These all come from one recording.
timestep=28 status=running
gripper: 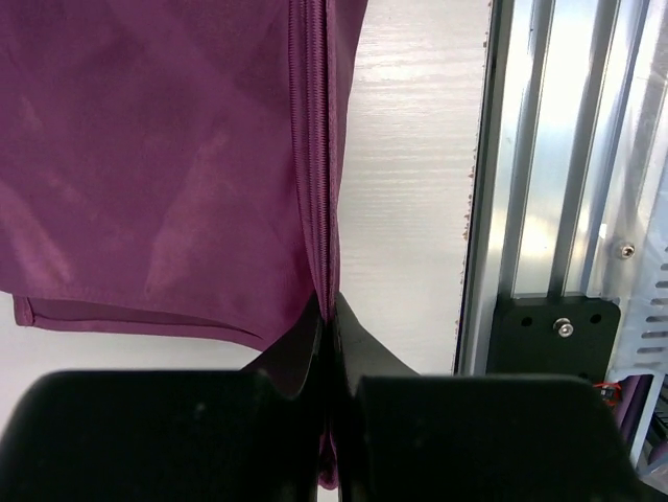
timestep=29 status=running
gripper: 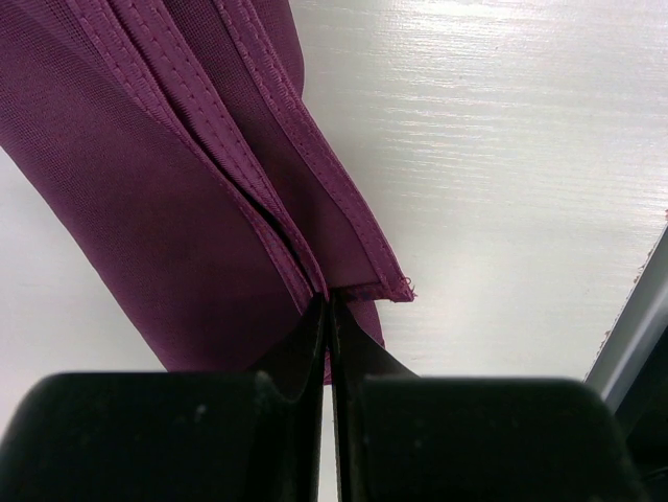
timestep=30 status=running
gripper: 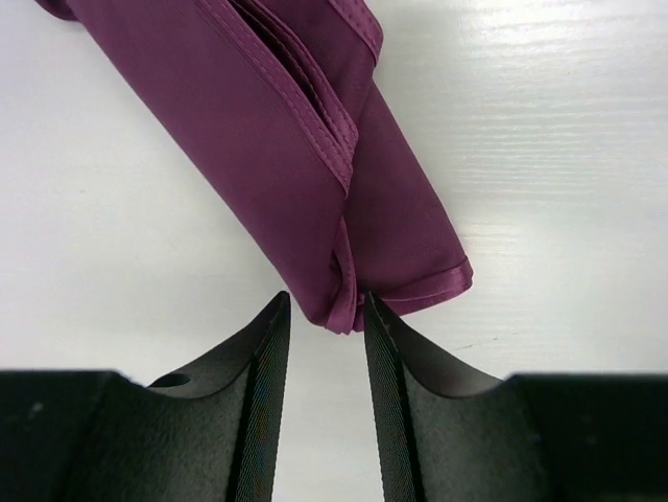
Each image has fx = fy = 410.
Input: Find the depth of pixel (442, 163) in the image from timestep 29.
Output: It's 128 millimetres away.
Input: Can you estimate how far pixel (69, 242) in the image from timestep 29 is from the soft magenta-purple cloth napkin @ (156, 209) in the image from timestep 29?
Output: I'd say 46 millimetres.
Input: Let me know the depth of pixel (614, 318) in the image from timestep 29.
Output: I'd say 160 millimetres.
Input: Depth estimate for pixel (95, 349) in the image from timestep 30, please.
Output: Somewhere near 271 millimetres.
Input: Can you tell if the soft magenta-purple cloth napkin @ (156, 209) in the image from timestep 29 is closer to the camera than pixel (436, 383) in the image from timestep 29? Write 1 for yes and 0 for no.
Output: 0
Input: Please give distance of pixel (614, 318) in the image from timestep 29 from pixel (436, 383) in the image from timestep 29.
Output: They're about 162 millimetres apart.
